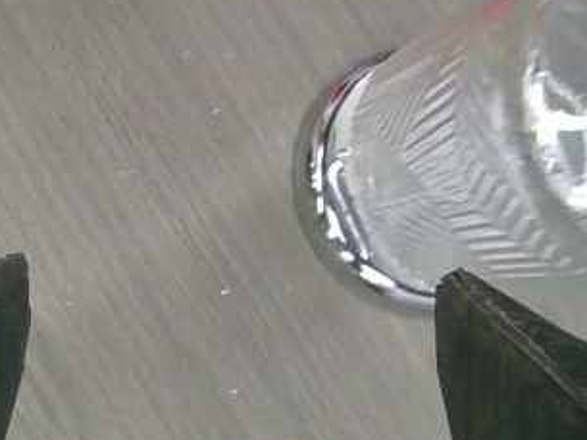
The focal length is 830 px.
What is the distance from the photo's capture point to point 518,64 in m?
0.138

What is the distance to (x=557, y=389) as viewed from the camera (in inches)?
3.72

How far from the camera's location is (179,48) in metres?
0.438

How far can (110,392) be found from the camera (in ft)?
1.319

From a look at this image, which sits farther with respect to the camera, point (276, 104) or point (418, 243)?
point (276, 104)

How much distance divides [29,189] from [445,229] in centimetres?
28.6

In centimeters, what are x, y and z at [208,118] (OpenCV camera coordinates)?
(-4.5, -5.4, 43.6)

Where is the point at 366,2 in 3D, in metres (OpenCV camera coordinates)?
(0.041, -0.124, 0.471)

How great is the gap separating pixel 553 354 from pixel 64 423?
0.333 metres

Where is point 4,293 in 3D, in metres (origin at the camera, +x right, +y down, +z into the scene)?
(-0.047, 0.012, 0.134)

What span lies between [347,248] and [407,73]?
244 mm

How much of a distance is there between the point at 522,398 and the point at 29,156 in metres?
0.347

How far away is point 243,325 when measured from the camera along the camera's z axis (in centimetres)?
42.4

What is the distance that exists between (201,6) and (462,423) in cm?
35.4

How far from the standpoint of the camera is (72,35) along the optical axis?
1.389 feet

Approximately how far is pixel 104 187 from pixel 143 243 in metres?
0.034

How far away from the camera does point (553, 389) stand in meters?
0.096

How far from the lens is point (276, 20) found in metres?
0.455

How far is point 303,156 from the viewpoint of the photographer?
44.0cm
